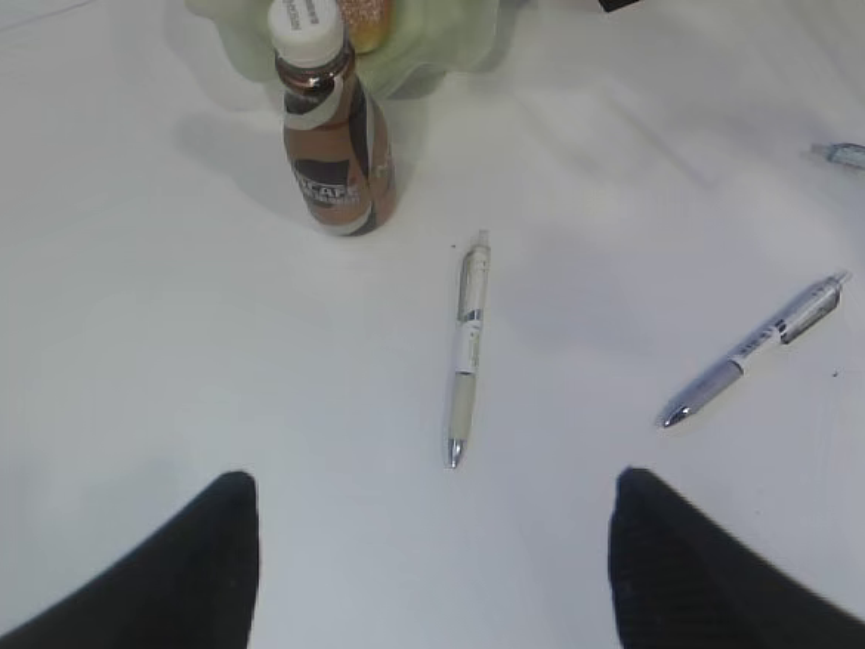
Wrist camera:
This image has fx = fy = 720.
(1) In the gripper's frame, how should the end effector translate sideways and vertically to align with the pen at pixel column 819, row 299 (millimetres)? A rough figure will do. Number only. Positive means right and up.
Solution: 227, -63
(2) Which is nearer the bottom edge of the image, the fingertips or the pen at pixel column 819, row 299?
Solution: the fingertips
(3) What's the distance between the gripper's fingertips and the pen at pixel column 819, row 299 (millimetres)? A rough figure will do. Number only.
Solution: 385
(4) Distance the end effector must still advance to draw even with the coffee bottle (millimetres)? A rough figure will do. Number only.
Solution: 273
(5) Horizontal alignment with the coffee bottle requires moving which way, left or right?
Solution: left
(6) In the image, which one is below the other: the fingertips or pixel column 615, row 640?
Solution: pixel column 615, row 640
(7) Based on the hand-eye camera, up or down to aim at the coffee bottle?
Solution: up
